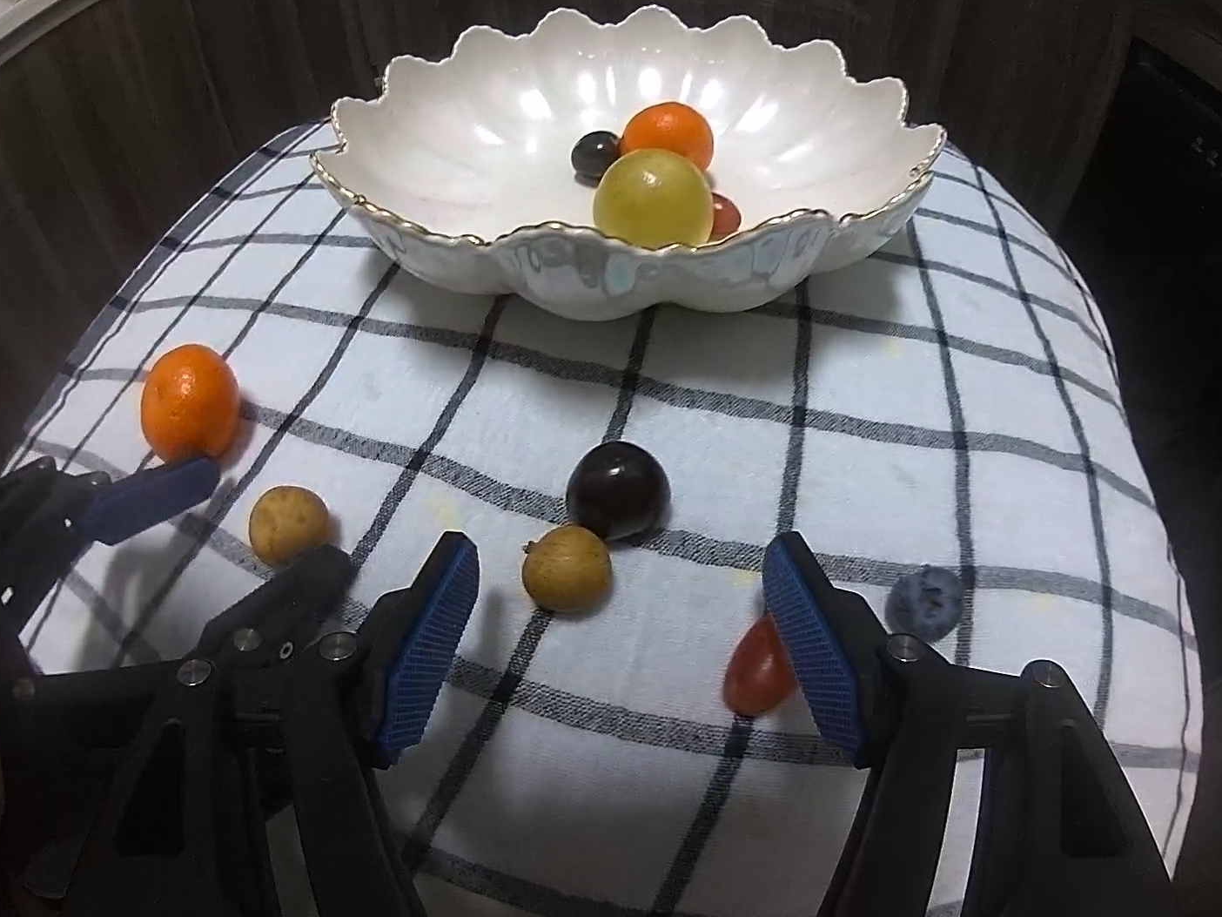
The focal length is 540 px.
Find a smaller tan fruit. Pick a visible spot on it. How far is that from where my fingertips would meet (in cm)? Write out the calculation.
Where the fingertips would meet: pixel (625, 543), depth: about 12.9 cm
Smaller tan fruit: pixel (567, 565), depth: about 12.5 cm
Ahead = object depth - fingertip depth = 12.5 - 12.9 = -0.4 cm
Right of the fingertips: about -1.4 cm
Down from the fingertips: about 0.4 cm
Straight-line distance = sqrt(ahead^2 + right^2 + down^2) = sqrt((-0.4)^2 + (-1.4)^2 + 0.4^2) = 1.5 cm
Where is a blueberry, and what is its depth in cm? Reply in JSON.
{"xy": [926, 603], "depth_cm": 11.7}
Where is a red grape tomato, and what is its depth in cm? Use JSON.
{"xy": [757, 667], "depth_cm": 11.2}
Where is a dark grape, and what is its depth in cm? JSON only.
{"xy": [617, 502], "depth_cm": 13.6}
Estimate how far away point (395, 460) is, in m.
0.16
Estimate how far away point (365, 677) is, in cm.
6.7
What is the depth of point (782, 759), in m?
0.11
